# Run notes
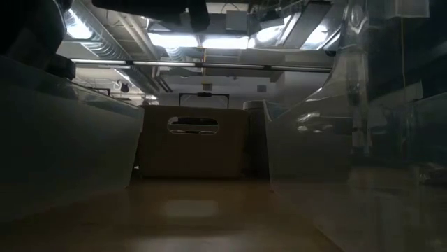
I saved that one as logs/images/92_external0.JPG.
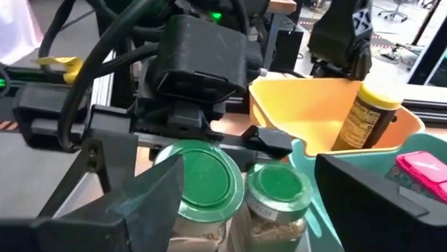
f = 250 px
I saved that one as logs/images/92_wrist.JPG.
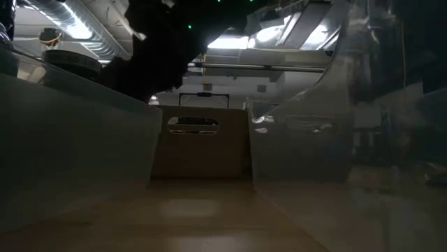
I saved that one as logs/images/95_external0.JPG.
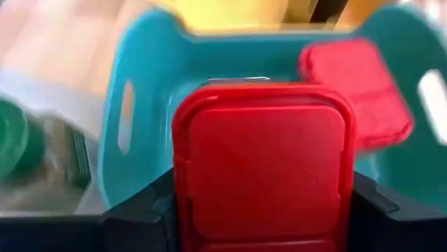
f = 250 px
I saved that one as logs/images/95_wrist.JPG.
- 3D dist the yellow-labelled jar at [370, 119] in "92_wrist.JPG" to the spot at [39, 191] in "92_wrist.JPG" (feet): 5
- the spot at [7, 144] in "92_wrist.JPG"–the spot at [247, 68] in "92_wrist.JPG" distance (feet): 6
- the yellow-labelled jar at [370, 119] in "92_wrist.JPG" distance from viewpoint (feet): 1
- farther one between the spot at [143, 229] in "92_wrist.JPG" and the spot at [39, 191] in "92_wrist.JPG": spot at [39, 191] in "92_wrist.JPG"
